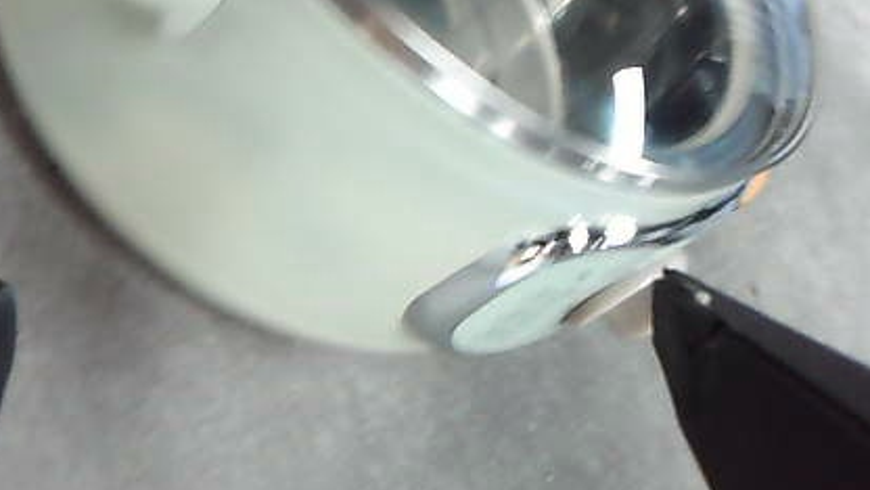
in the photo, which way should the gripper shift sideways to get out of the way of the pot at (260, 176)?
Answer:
right
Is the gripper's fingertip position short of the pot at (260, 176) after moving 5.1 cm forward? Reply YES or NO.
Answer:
YES
